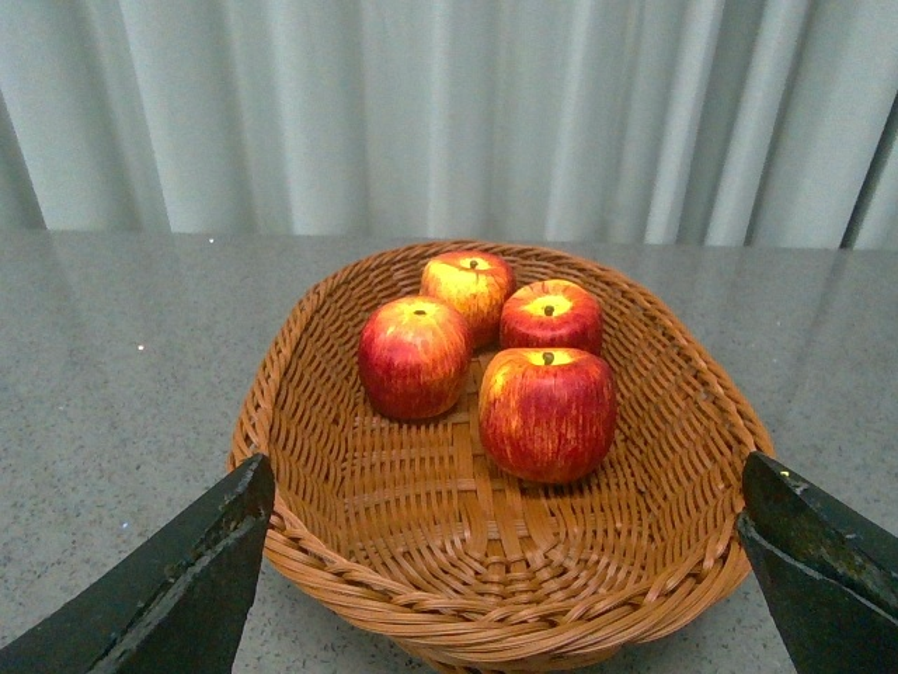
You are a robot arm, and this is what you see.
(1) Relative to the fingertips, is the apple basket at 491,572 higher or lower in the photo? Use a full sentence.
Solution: The apple basket at 491,572 is lower in the photo.
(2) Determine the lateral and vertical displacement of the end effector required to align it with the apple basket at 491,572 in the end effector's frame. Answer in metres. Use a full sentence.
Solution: In the gripper frame, pointing the fingers straight at the apple basket at 491,572 calls for a shift of 0.011 m to the right and 0.141 m down.
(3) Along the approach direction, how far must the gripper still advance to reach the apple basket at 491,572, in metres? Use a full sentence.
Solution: The remaining forward travel before the fingers are even with the apple basket at 491,572 is 0.087 m.
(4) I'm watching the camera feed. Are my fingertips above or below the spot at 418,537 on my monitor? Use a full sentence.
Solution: The fingertips appear above the spot at 418,537 in the image.
